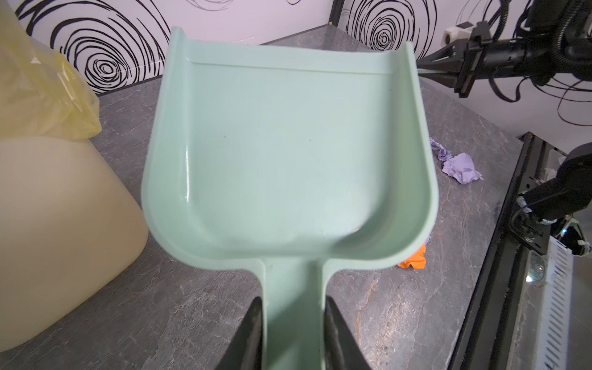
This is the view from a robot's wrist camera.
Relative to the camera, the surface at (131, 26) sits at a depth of 42.1 cm.
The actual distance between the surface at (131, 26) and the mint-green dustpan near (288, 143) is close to 52.5 cm.
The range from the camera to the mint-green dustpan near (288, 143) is 12.6 cm.
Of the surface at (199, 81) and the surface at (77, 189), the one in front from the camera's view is the surface at (199, 81).
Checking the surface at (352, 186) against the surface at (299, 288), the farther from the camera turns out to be the surface at (352, 186).
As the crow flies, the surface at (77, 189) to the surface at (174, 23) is 47.4 cm.
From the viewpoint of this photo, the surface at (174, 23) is 46.7 cm away.
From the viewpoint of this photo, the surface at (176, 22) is 46.9 cm away.
